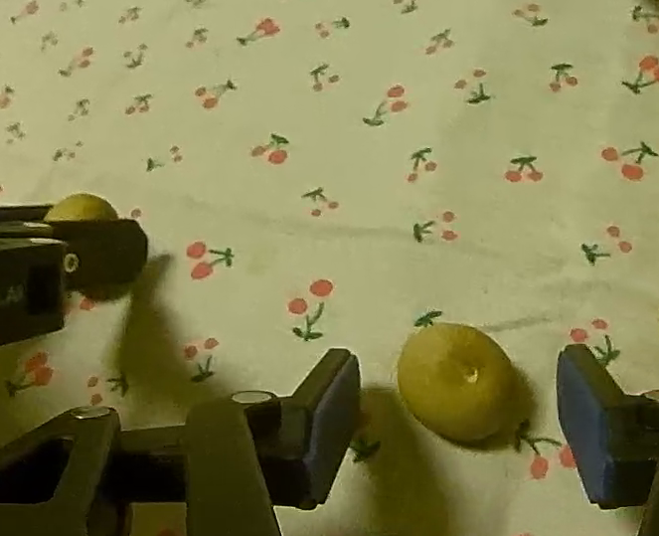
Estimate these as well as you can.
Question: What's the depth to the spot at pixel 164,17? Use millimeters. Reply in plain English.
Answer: Along the camera's viewing axis, the spot at pixel 164,17 is 311 millimeters out.

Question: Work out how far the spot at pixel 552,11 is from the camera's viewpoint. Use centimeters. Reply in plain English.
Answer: The spot at pixel 552,11 lies at roughly 24.1 centimeters from the camera.

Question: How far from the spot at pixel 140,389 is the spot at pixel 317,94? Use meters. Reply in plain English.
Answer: A straight line from the spot at pixel 317,94 to the spot at pixel 140,389 would be 0.118 meters long.

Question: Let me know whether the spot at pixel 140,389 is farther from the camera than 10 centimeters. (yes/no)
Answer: Yes.

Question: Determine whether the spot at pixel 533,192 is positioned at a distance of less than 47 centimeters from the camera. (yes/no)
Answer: Yes.

